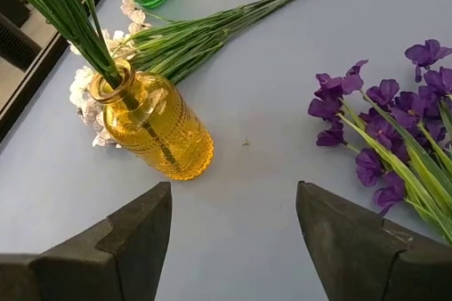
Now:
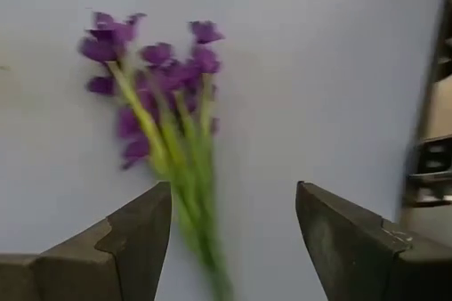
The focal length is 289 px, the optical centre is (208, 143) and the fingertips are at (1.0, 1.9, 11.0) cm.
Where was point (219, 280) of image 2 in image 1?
out of view
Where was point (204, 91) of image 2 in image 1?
[450, 115]
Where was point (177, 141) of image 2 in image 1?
[437, 176]
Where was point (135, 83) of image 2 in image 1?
[366, 126]
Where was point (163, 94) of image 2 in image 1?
[405, 130]
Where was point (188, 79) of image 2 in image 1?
[425, 108]
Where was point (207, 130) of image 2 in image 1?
out of view
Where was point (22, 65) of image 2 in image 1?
[261, 138]
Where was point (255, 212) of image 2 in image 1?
out of view
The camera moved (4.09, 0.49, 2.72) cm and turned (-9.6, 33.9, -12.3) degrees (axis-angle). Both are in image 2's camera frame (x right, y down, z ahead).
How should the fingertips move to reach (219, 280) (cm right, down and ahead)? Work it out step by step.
Same point in image 1: out of view, so can't triangulate
Estimated depth ≈ 22.9 cm
Right of the camera = (x − centre x) × depth / focal length = (219 − 208) × 22.9 / 289 = 0.9 cm
Down from the camera = (y − centre y) × depth / focal length = (280 − 143) × 22.9 / 289 = 10.9 cm
Offset = (right, down, depth) − fingertips = (0.9, 10.9, 22.9) − (1.0, 1.9, 11.0) = (-0.1, 9.0, 11.9) cm
Between the fingers? no
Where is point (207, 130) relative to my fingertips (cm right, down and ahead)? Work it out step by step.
Same point in image 1: out of view, so can't triangulate
Estimated depth ≈ 23.1 cm
Right of the camera = (x − centre x) × depth / focal length = (207 − 208) × 23.1 / 289 = -0.1 cm
Down from the camera = (y − centre y) × depth / focal length = (130 − 143) × 23.1 / 289 = -1.0 cm
Offset = (right, down, depth) − fingertips = (-0.1, -1.0, 23.1) − (1.0, 1.9, 11.0) = (-1.1, -2.9, 12.1) cm
Between the fingers? no
